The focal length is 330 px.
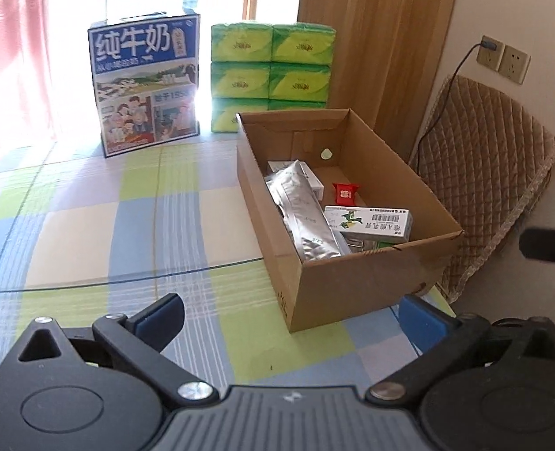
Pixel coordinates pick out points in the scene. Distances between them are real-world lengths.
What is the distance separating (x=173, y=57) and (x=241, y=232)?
1.225ft

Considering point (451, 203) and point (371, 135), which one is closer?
point (371, 135)

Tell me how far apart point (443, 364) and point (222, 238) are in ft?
1.461

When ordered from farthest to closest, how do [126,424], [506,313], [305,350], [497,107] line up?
1. [506,313]
2. [497,107]
3. [305,350]
4. [126,424]

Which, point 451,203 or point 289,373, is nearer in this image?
point 289,373

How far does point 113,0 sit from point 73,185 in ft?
4.306

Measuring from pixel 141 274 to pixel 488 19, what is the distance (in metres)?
1.018

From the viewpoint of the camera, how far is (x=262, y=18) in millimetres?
865

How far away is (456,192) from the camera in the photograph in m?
0.832

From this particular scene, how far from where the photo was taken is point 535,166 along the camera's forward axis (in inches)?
22.76

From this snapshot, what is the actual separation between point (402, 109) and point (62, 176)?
0.955m

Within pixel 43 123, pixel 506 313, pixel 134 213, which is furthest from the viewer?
pixel 43 123

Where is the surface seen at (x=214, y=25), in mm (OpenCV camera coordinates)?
(-133, -405, 576)

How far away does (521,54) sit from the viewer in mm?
580

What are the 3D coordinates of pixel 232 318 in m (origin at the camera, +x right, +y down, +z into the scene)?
(-0.057, 0.116, 0.398)

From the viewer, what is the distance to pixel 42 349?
74 mm

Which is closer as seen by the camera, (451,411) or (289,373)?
(451,411)

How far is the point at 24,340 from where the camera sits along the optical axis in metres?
0.070

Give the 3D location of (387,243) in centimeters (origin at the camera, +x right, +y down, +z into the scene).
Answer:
(14.2, 2.4, 41.0)

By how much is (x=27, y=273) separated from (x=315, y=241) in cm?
43.8

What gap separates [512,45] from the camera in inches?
23.46

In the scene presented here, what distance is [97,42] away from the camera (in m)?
0.461

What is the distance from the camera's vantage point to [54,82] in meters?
1.162
